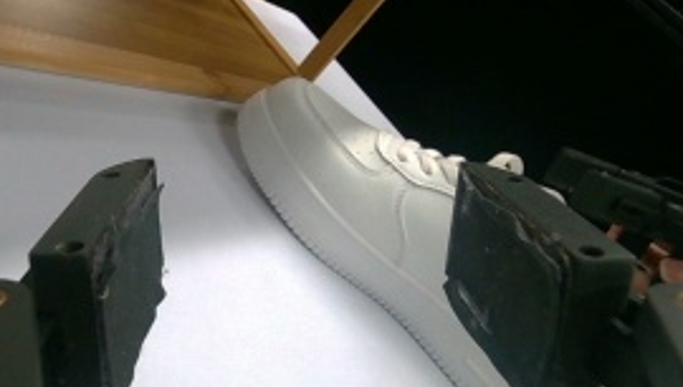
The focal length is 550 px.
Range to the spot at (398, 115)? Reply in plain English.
I'd say 1401 mm.
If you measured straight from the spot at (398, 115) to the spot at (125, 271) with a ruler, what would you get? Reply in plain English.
I'd say 1345 mm.
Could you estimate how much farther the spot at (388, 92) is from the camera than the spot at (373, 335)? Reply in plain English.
1104 mm behind.
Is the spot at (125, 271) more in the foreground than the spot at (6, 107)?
Yes.
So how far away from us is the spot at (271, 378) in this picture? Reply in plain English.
225 mm.
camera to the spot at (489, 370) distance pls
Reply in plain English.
322 mm.
